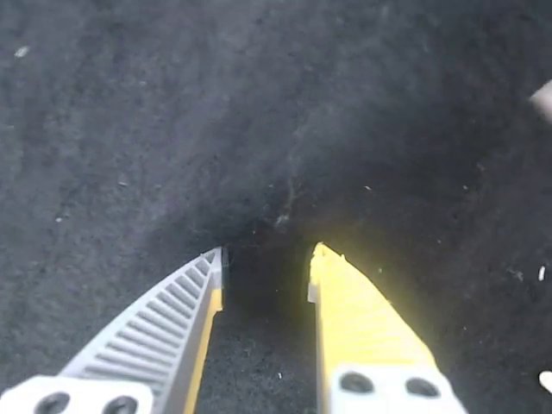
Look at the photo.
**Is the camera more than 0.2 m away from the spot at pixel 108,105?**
no

